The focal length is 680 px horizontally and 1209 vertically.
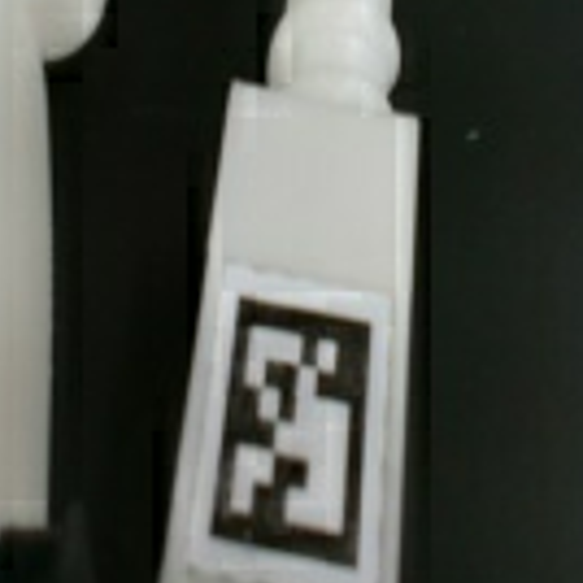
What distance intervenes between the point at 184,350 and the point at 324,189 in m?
0.039

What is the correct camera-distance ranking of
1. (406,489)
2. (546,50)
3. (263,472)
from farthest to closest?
(546,50) > (406,489) > (263,472)

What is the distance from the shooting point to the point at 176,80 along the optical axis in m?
0.146

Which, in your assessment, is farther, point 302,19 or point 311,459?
point 302,19

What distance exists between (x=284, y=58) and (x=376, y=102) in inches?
0.67

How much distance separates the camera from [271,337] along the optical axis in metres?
0.099

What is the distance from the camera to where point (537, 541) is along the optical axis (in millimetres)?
120

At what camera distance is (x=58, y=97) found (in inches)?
5.75

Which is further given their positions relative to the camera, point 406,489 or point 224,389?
point 406,489

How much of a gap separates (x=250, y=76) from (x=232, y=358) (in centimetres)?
5.7

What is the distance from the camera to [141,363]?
0.131 meters

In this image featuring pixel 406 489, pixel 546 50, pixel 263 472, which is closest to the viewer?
pixel 263 472

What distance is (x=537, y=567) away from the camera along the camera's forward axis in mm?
119

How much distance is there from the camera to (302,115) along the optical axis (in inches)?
4.27

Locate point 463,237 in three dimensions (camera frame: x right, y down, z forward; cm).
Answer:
(3.4, -0.6, 13.5)

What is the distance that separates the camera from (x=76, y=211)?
0.457ft

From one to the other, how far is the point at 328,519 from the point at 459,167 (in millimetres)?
64

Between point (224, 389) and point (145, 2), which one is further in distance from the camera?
point (145, 2)

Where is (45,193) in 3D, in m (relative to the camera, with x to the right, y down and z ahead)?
(-0.046, -0.010, 0.132)

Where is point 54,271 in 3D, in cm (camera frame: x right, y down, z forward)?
(-4.5, -0.2, 13.6)

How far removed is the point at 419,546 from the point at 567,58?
0.069 meters

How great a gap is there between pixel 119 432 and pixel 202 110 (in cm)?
4.1

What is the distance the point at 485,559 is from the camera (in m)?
0.119
